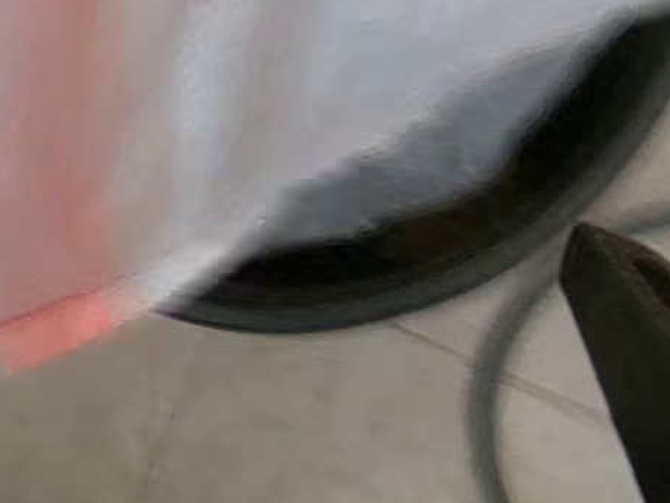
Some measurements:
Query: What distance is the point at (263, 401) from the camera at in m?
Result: ~0.57 m
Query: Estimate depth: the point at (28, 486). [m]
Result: ~0.57 m
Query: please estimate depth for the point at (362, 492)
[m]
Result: ~0.57 m
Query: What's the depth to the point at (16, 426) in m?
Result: ~0.57 m
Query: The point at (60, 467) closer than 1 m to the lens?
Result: Yes
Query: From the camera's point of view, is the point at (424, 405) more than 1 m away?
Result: No
